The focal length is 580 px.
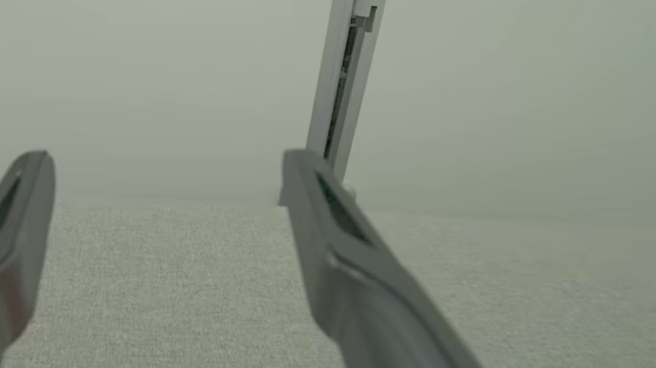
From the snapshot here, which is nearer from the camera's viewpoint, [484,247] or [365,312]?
[365,312]

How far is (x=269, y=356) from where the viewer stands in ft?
1.092

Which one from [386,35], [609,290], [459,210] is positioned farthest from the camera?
[459,210]

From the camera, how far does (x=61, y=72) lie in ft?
2.274

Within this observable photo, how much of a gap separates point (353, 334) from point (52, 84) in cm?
72.9

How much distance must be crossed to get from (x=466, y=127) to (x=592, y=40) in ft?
0.657

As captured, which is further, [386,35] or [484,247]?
[386,35]

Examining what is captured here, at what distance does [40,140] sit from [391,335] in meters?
0.765

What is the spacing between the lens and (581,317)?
442mm

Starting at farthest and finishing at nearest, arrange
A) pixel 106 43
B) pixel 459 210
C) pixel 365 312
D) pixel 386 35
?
pixel 459 210
pixel 386 35
pixel 106 43
pixel 365 312

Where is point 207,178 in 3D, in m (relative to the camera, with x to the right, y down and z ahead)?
(-0.171, -0.004, 0.825)

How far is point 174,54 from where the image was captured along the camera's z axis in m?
0.727

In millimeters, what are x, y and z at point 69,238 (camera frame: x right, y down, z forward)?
(-183, 43, 399)

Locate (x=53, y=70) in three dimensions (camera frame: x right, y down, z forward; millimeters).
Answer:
(-352, -141, 689)

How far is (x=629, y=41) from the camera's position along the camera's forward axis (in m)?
0.885

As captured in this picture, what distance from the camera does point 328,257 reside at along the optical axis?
0.082 meters

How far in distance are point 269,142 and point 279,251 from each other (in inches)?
15.96

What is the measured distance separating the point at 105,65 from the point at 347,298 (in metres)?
0.708

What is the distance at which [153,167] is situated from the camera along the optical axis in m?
0.793

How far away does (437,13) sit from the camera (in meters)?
0.804

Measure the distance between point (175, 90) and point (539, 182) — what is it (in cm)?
56.3

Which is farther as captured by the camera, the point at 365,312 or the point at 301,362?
the point at 301,362

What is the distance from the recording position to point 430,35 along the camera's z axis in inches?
32.18
